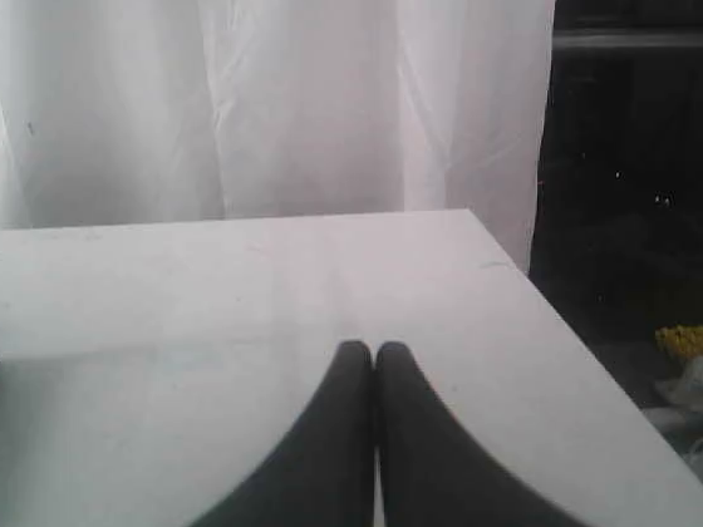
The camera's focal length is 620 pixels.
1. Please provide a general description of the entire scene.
A pale, flat tabletop occupies most of the view, with whitish, translucent sheeting hanging behind it. Two dark gripper fingers extend from the bottom edge of the photo. To the right of the table is a darker area with a yellow item partly visible near the edge.
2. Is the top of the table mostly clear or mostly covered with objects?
The top of the table is mostly clear.
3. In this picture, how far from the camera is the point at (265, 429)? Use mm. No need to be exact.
412
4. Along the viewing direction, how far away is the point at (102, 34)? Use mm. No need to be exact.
720
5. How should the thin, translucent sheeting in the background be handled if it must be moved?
Gently, to avoid tearing it.
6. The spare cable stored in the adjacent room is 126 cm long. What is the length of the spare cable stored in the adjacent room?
126 cm
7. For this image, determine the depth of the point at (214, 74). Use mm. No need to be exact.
749
